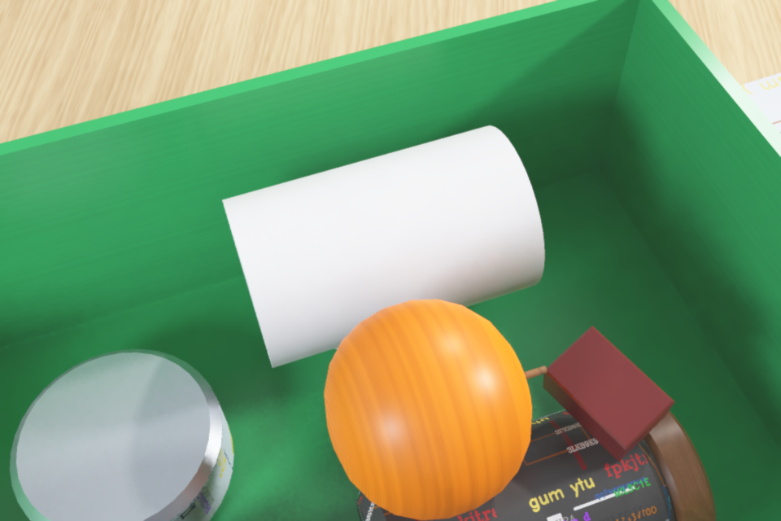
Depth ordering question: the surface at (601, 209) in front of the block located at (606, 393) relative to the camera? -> No.
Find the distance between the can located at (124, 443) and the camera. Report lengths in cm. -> 35.2
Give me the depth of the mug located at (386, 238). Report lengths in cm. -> 32.6
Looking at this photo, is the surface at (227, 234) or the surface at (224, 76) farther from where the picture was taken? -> surface at (224, 76)
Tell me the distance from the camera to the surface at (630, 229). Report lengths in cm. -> 45.0
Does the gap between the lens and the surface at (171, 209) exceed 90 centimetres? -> No.
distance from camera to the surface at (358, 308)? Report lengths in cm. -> 33.0
